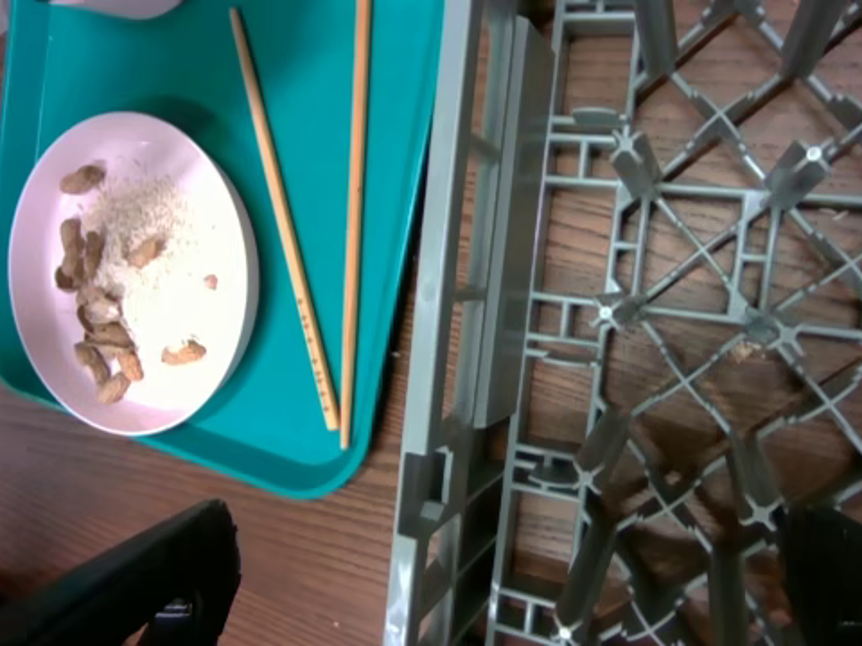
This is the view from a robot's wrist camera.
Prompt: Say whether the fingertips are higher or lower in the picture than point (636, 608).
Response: higher

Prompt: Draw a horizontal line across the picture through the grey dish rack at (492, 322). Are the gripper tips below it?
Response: yes

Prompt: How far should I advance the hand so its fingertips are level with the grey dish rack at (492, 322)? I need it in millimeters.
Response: roughly 134 millimeters

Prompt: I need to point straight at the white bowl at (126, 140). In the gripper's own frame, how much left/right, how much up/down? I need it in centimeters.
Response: 23.1 centimeters to the left, 2.6 centimeters up

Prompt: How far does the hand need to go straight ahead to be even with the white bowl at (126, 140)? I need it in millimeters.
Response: roughly 284 millimeters

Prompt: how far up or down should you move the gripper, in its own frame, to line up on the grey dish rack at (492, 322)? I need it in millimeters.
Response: 24 millimeters down

